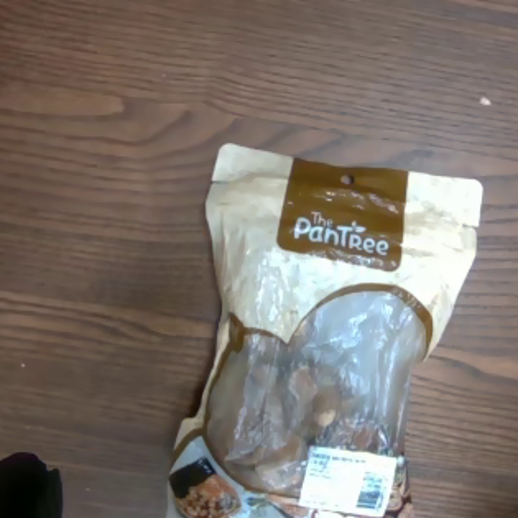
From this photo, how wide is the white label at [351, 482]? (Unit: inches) roughly 1.9 inches
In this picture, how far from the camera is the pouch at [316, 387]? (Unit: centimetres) Somewhere near 29.7 centimetres.
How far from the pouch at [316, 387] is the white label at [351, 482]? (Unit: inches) I get 2.2 inches.
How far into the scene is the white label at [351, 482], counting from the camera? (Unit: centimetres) 29.6 centimetres from the camera.
